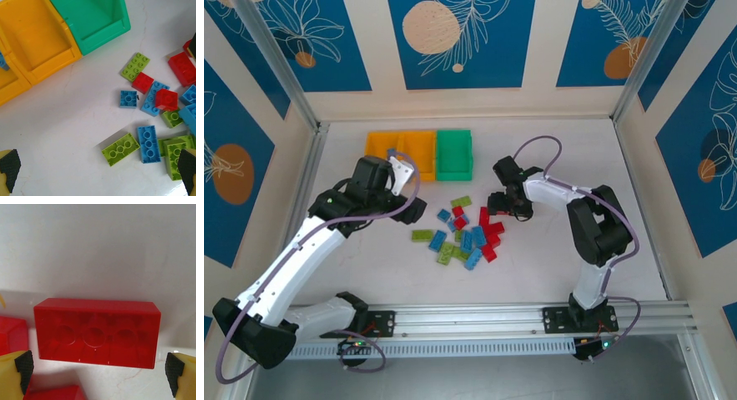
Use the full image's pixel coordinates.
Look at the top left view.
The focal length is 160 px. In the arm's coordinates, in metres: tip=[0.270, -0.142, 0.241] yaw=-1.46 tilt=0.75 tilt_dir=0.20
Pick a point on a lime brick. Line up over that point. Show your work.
Lime brick: pixel (121, 149)
Going straight down, the gripper lands at: (107, 150)
Gap right in the image ≈ 0.025 m
Gap up in the image ≈ 0.002 m
Image right, in the arm's axes = (cos(yaw), sin(yaw)) = (cos(-1.46), sin(-1.46)) = (0.111, -0.994)
Image up, in the arm's axes = (-sin(yaw), cos(yaw)) = (0.994, 0.111)
Move = gap right × image right + gap up × image up = 0.025 × (0.111, -0.994) + 0.002 × (0.994, 0.111) = (0.005, -0.025) m
New position = tip + move = (0.270, -0.142) + (0.005, -0.025) = (0.275, -0.167) m
Length of the move = √(0.005² + (-0.025)²) = 0.025 m
Already lined up (within 0.02 m)? 0.025 ≥ 0.02, so no
